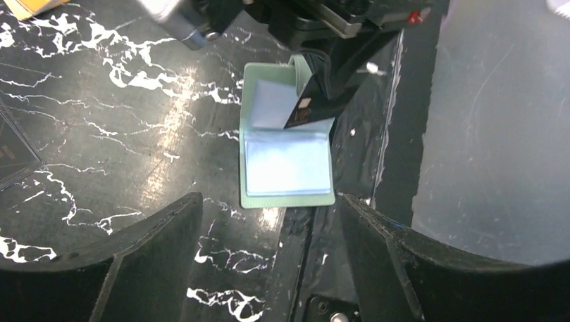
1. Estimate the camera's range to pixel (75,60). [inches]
11.8 inches
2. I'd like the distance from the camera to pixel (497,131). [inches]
16.5 inches
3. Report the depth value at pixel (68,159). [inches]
11.2 inches
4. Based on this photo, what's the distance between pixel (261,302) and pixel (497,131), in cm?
38.0 centimetres
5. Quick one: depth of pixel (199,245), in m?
0.302 metres
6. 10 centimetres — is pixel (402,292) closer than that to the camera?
yes
